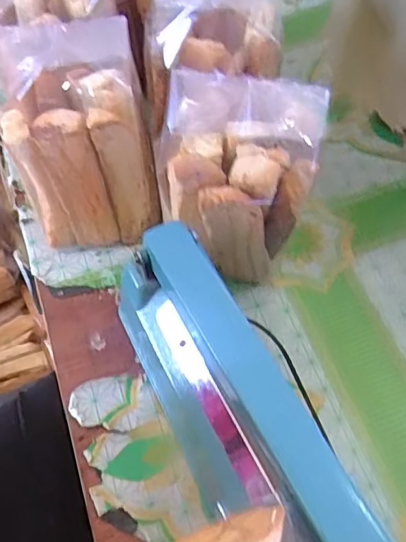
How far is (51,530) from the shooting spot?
449 mm

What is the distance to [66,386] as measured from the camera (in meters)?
0.417

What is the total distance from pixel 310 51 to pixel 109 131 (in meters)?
0.344

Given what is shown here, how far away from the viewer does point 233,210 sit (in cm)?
35.8

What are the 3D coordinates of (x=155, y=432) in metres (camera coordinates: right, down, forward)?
(-0.037, 0.125, 0.394)

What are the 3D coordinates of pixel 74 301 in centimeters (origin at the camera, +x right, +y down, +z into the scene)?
(-11.5, 2.8, 45.7)

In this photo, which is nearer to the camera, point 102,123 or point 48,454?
point 102,123

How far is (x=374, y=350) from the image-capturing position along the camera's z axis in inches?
17.15

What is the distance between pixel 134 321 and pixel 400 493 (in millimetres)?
230

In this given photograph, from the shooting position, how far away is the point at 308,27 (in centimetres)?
60.8

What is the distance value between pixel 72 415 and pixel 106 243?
16.4 cm

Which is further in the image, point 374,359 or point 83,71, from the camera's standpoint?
point 374,359

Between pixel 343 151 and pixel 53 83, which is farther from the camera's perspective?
pixel 343 151

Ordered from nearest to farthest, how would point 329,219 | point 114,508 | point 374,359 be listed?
1. point 114,508
2. point 374,359
3. point 329,219

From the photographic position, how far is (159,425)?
39.5 cm

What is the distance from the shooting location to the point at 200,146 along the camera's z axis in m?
0.371

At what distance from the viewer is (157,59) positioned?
0.413m

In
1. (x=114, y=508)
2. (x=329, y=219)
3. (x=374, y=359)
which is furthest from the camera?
(x=329, y=219)

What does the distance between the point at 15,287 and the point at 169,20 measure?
72.0cm

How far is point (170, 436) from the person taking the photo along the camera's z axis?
1.282 ft

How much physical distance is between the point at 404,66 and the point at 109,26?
10.28 inches

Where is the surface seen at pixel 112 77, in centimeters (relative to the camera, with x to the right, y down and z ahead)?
(-6.7, -14.2, 38.1)

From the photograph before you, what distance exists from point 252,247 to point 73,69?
18.6 cm
